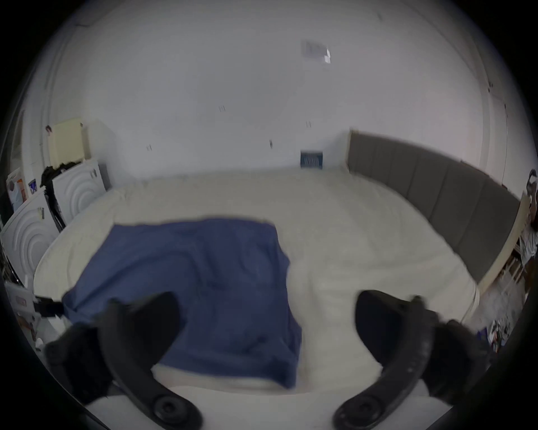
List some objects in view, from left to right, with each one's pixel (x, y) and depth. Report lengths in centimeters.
blue cloth: [227, 277], 32.0 cm
dark blue wall box: [308, 159], 115.1 cm

